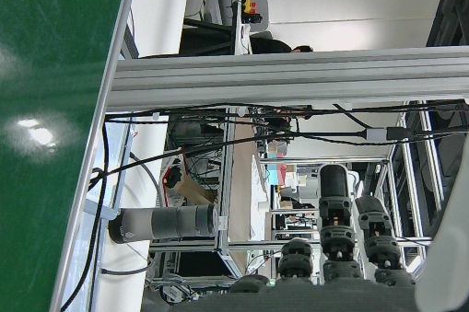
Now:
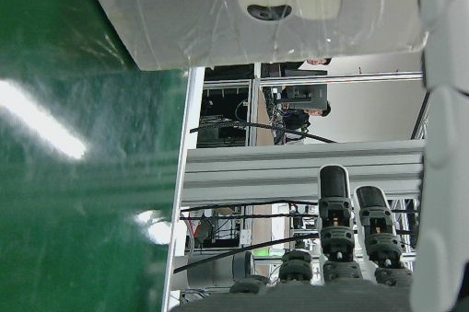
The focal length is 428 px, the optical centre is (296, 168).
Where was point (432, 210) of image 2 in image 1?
on the gripper
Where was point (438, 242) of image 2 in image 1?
on the gripper
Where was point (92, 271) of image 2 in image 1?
[15, 24]
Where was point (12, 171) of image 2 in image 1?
out of view
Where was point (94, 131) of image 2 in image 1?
out of view
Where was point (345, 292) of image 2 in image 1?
on the gripper
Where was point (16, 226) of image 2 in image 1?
out of view
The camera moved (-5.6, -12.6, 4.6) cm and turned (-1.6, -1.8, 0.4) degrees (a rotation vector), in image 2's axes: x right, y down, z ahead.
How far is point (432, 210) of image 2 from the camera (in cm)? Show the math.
Match in image 1: it moves with the camera, so can't triangulate
Depth ≈ 8.3 cm
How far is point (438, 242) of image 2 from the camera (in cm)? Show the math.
Match in image 1: it moves with the camera, so can't triangulate
Depth ≈ 8.2 cm
